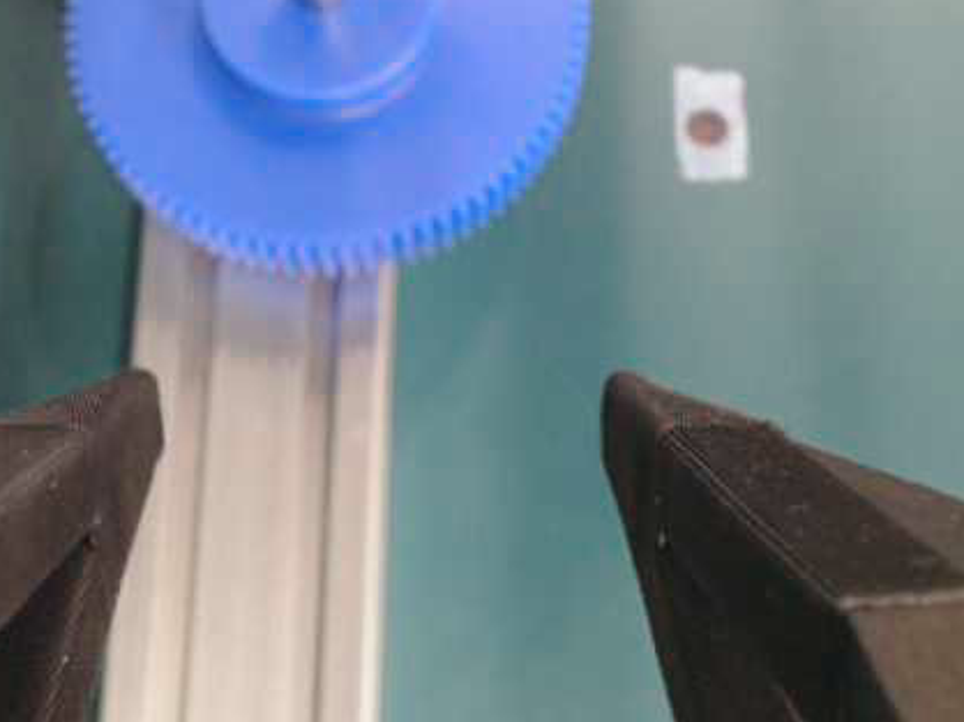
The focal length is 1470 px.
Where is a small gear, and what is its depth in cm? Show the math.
Position in the image: (330, 1)
Edge pixels: (68, 40), (586, 40)
Size in pixels = 586 - 68 = 518 px
True size ≈ 12.1 cm
Depth = focal length × true size / size in pixels = 1470 × 12.1 / 518 = 34.3 cm
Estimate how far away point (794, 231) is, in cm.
37.7
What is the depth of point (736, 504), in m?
0.12
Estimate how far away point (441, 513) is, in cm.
35.9
